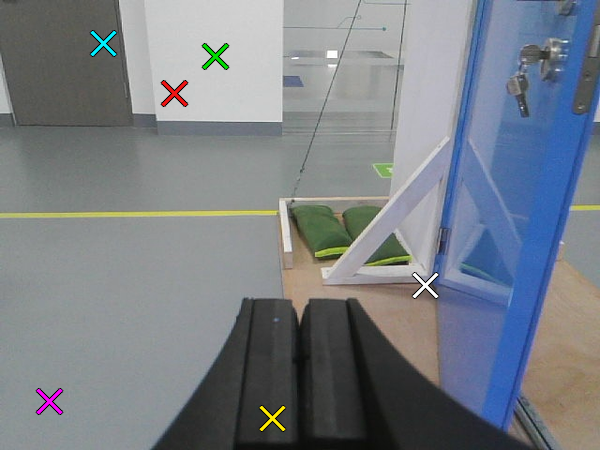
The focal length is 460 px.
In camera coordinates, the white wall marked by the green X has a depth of 3.45 metres.
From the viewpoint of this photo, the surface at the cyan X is 3.60 metres away.
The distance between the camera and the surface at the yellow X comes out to 0.08 metres.
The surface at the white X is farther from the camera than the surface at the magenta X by 0.51 metres.
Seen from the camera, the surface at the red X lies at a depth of 3.54 metres.
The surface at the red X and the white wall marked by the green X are 0.42 metres apart.
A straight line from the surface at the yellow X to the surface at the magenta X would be 1.44 metres long.
